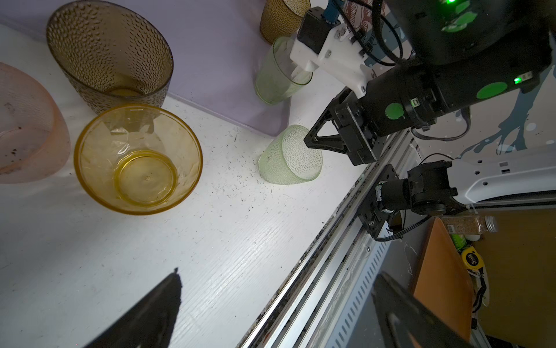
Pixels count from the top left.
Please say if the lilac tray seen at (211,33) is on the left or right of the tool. left
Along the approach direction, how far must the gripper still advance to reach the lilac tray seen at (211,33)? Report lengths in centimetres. 31.1 centimetres
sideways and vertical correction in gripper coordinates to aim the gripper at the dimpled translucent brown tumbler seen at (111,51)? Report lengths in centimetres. left by 15.8 centimetres, up by 9.8 centimetres
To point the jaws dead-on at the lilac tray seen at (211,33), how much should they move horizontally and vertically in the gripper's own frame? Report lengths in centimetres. left by 10.0 centimetres, up by 13.0 centimetres
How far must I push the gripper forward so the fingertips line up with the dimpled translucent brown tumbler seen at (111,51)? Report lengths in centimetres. 15.7 centimetres
